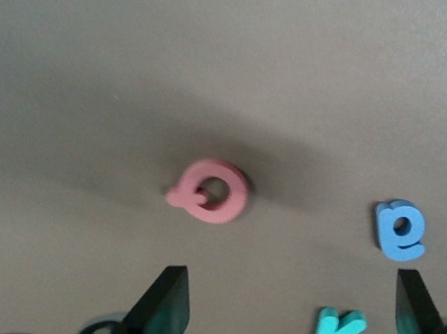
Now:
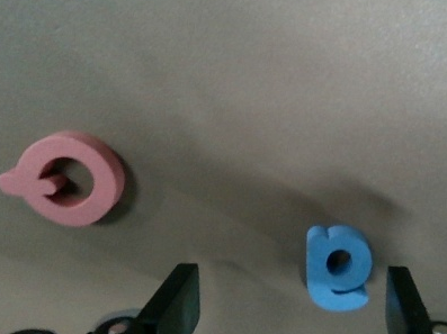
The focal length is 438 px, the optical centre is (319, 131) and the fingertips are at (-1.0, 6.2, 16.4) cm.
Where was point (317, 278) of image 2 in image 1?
[387, 239]
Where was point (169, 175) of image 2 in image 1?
[277, 181]
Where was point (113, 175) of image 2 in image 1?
[241, 186]
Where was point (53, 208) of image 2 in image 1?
[205, 213]
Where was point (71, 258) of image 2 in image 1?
[217, 246]
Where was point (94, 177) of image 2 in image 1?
[229, 188]
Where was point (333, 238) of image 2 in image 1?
[396, 210]
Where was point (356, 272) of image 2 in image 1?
[414, 232]
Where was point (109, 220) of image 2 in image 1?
[241, 217]
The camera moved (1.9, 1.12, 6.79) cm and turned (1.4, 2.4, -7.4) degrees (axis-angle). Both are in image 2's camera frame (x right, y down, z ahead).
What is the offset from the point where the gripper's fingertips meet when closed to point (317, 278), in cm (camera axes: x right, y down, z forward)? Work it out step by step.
Same point in image 1: (387, 239)
Lens distortion: small
With the camera's turn undone = (387, 239) rotated by (-1.4, -2.4, 7.4) degrees = (354, 257)
Parallax in x = 354 - 317 = 37 px
Pixels from centre = 354 - 319 = 35 px
Depth = (focal length × move right - pixels from centre × move ahead) / parallax = (438 × 1.9 - 35 × 6.79) / 37 = (832.2 - 237.65) / 37 = 594.55 / 37 = 16.1 cm
Right of the camera = (x - centre x) × depth / focal length = (317 - 319) × 16.1 / 438 = -0.1 cm
Down from the camera = (y - centre y) × depth / focal length = (278 - 131) × 16.1 / 438 = 5.4 cm
From the fingertips = (right, down, depth) - fingertips = (-0.1, 5.4, 16.1) - (-1.0, 6.2, 16.4) = (0.9, -0.8, -0.3) cm
Between the fingers? yes
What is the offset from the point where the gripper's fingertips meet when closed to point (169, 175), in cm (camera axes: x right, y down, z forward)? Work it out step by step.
Same point in image 1: (277, 181)
Lens distortion: small
With the camera's turn undone = (277, 181) rotated by (-1.4, -2.4, 7.4) degrees = (251, 185)
Parallax in x = 251 - 169 = 82 px
Pixels from centre = 251 - 319 = -68 px
Depth = (focal length × move right - pixels from centre × move ahead) / parallax = (438 × 1.9 - (-68) × 6.79) / 82 = (832.2 - (-461.72)) / 82 = 1293.92 / 82 = 15.8 cm
Right of the camera = (x - centre x) × depth / focal length = (169 - 319) × 15.8 / 438 = -5.4 cm
Down from the camera = (y - centre y) × depth / focal length = (175 - 131) × 15.8 / 438 = 1.6 cm
From the fingertips = (right, down, depth) - fingertips = (-5.4, 1.6, 15.8) - (-1.0, 6.2, 16.4) = (-4.4, -4.6, -0.6) cm
Between the fingers? no
